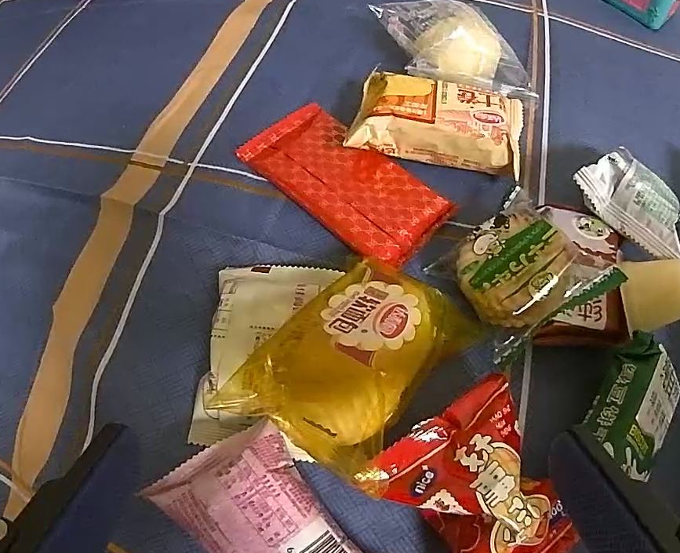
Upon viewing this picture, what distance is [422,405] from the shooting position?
0.21 meters

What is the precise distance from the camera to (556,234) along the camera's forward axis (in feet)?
0.64

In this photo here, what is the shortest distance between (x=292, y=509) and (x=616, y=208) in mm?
201

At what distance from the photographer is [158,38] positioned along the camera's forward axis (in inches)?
13.31

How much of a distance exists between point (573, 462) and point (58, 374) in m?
0.23

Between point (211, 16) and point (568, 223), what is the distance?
0.32m

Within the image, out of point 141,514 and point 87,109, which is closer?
point 141,514

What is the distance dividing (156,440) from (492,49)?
0.938 ft

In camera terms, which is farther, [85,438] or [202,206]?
[202,206]

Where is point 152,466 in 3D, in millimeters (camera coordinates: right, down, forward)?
(-86, 86, 196)

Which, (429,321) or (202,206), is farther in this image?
(202,206)

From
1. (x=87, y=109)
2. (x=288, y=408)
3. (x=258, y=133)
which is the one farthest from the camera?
(x=87, y=109)

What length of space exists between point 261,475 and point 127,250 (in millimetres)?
150

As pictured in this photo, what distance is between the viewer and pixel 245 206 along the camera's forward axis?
0.840 feet

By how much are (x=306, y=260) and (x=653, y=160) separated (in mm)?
234

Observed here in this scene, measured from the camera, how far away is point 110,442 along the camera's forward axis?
0.291ft

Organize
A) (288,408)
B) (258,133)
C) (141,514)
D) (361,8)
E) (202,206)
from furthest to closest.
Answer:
(361,8)
(258,133)
(202,206)
(141,514)
(288,408)

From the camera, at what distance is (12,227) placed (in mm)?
262

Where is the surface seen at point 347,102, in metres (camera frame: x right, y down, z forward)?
(0.005, -0.109, 0.288)

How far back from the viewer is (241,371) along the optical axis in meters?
0.18

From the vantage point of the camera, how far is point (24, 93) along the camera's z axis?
327 millimetres

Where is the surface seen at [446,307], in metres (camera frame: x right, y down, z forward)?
(0.044, 0.013, 0.195)

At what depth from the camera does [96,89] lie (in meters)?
0.32
